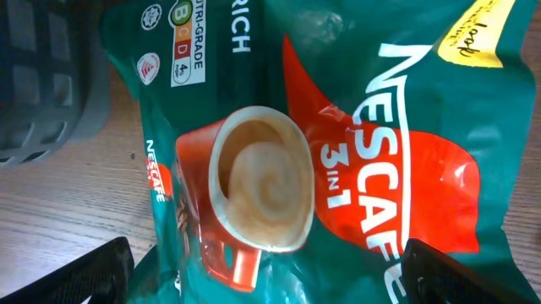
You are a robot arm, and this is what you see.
How much approach distance remains between the fingertips and the green Nescafe bag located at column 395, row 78?
A) 0.060 m
B) 0.013 m
C) 0.021 m
D) 0.035 m
A
You're looking through the wrist camera. How would you move to aim straight at the green Nescafe bag?
A) right by 0.059 m, up by 0.049 m
B) left by 0.059 m, down by 0.049 m
C) left by 0.059 m, up by 0.049 m
D) right by 0.059 m, down by 0.049 m
A
